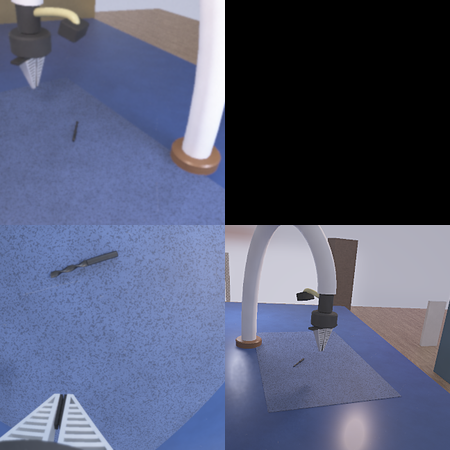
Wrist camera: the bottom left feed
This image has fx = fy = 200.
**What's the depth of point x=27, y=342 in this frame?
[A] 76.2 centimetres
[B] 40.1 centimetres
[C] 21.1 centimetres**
C

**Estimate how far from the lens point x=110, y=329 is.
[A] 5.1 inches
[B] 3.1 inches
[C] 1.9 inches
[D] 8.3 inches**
D

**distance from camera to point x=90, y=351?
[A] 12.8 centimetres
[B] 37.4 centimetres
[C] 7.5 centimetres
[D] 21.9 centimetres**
D

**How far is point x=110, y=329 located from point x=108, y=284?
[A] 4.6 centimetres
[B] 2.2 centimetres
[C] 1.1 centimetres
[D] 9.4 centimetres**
A

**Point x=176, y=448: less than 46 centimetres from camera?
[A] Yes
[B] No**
A

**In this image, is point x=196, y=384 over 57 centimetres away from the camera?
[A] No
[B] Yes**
A

